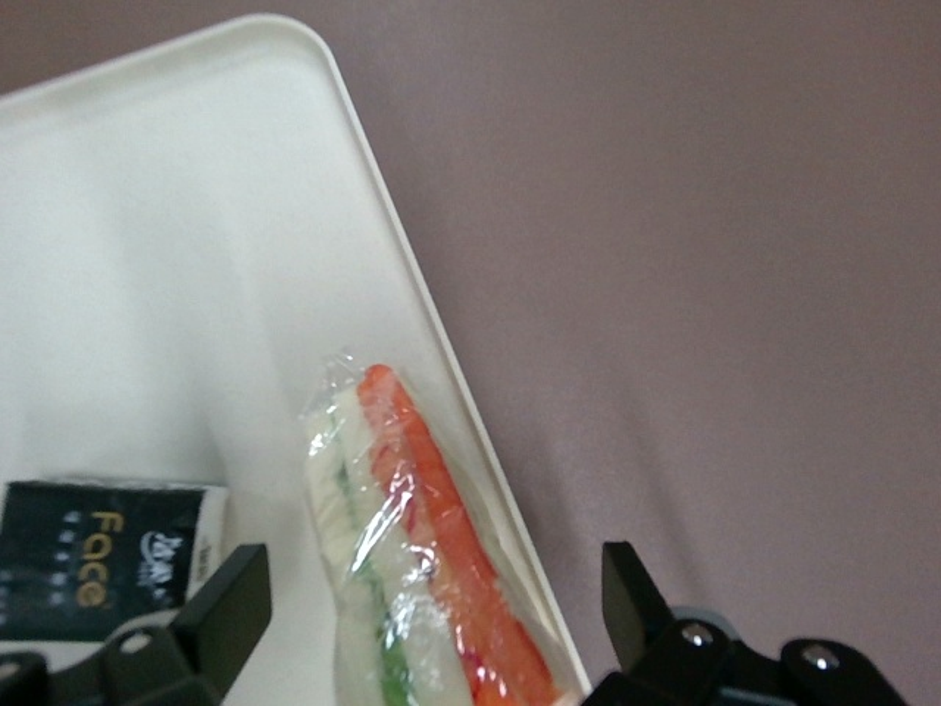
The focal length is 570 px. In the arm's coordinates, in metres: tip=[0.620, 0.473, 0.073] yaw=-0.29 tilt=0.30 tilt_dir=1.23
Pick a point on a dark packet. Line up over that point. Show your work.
Dark packet: pixel (103, 559)
Going straight down, the gripper lands at: (449, 525)
Error right in the image ≈ -0.122 m
Error up in the image ≈ -0.009 m
Image right, in the arm's axes = (cos(yaw), sin(yaw)) = (cos(-0.29), sin(-0.29)) = (0.958, -0.286)
Image up, in the arm's axes = (-sin(yaw), cos(yaw)) = (0.286, 0.958)
Move = error right * image right + error up * image up = -0.122 * (0.958, -0.286) + (-0.009) * (0.286, 0.958) = (-0.119, 0.026) m
New position = tip + move = (0.620, 0.473) + (-0.119, 0.026) = (0.501, 0.499) m
Length of the move = sqrt((-0.119)^2 + 0.026^2) = 0.122 m
Already lined up (within 0.02 m)? 0.122 >= 0.02, so no
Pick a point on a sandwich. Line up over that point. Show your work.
Sandwich: pixel (419, 567)
Going straight down, the gripper lands at: (449, 525)
Error right in the image ≈ -0.011 m
Error up in the image ≈ -0.014 m
Image right, in the arm's axes = (cos(yaw), sin(yaw)) = (cos(-0.29), sin(-0.29)) = (0.958, -0.286)
Image up, in the arm's axes = (-sin(yaw), cos(yaw)) = (0.286, 0.958)
Move = error right * image right + error up * image up = -0.011 * (0.958, -0.286) + (-0.014) * (0.286, 0.958) = (-0.015, -0.010) m
New position = tip + move = (0.620, 0.473) + (-0.015, -0.010) = (0.605, 0.463) m
Length of the move = sqrt((-0.015)^2 + (-0.010)^2) = 0.018 m
Already lined up (within 0.02 m)? 0.018 < 0.02, so yes
